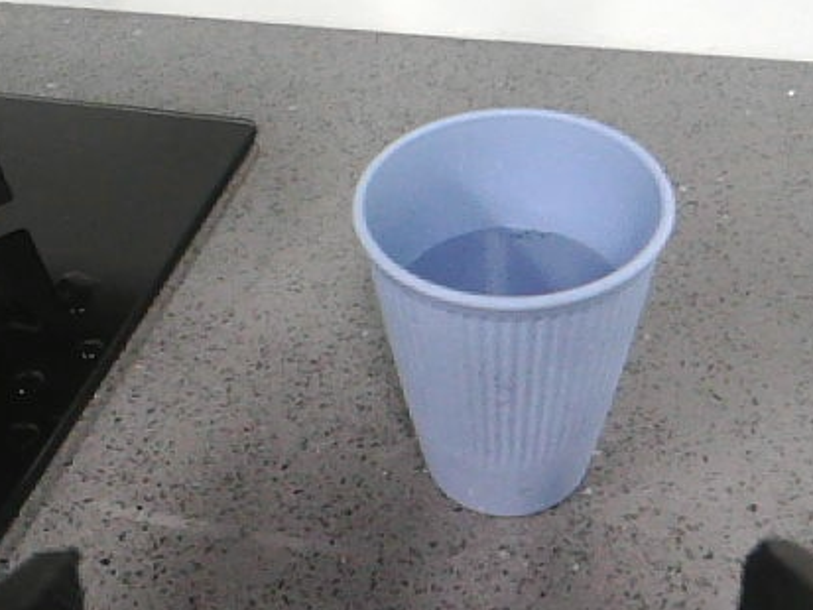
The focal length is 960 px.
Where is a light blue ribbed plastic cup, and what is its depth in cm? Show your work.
Location: (514, 227)
Edges: (427, 462), (548, 110)
Apparent span = sqrt((548 - 427)^2 + (462 - 110)^2) = 372 px
True span ≈ 11.1 cm
Depth = focal length * true span / apparent span = 960 * 11.1 / 372 = 28.6 cm
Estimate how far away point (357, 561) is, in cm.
30.1
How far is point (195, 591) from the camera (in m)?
0.297
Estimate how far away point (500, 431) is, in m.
0.260
